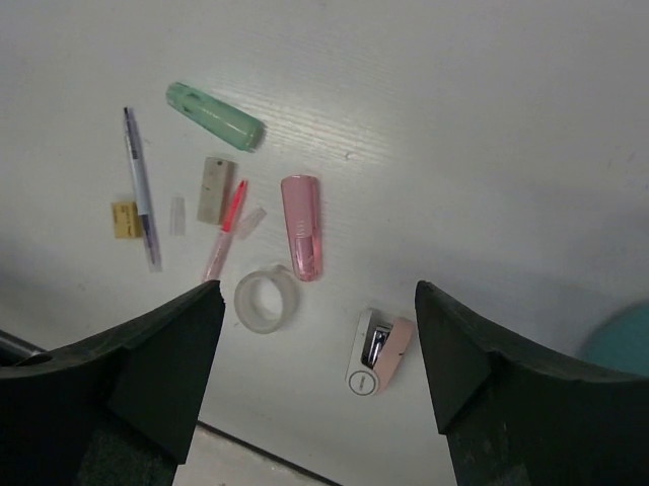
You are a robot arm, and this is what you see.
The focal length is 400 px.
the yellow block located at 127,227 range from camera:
35.0 centimeters.
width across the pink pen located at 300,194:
2.6 centimeters.
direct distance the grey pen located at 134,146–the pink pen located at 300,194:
16.0 centimeters.
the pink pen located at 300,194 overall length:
8.5 centimeters.
